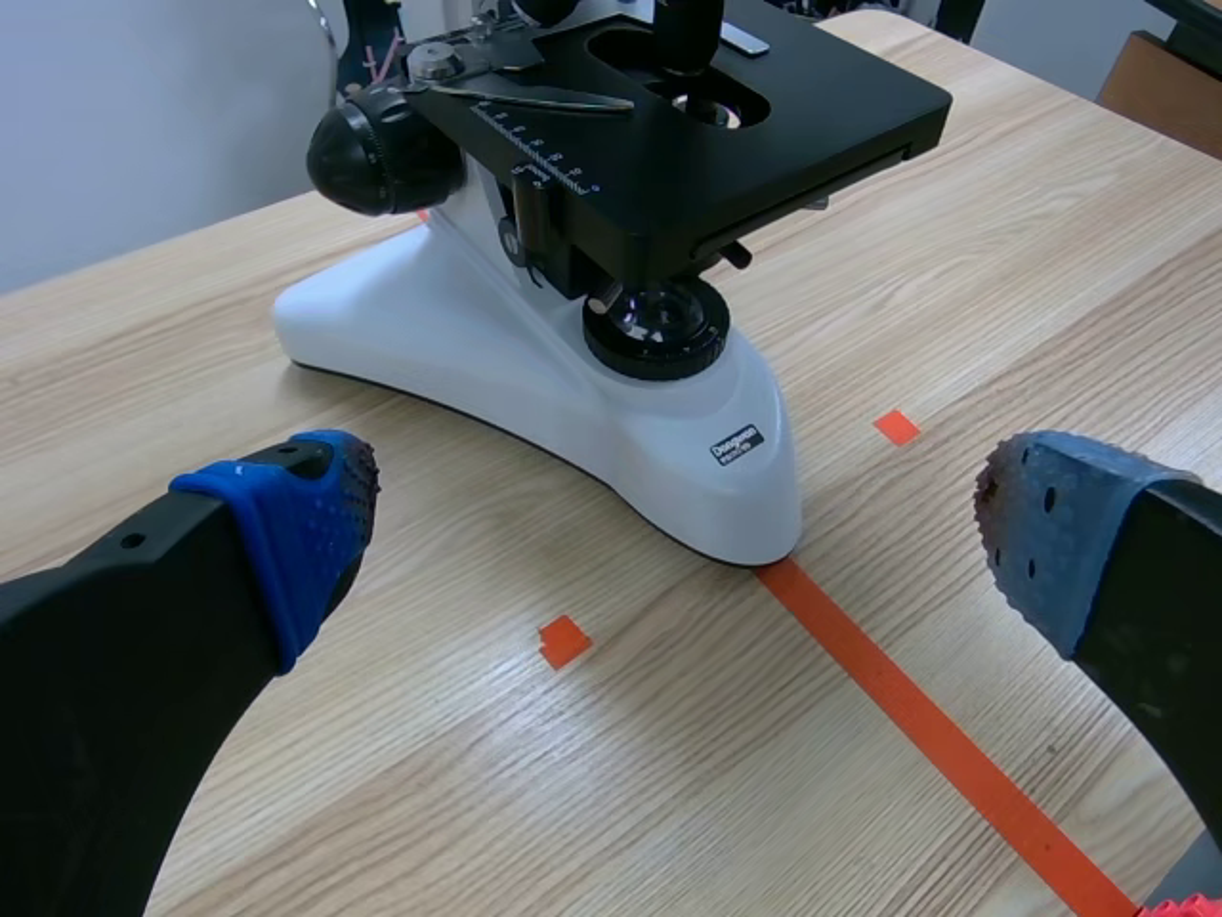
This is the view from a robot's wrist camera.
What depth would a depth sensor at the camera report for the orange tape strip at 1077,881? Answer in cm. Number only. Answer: 27.0
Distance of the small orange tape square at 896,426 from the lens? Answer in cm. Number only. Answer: 40.5
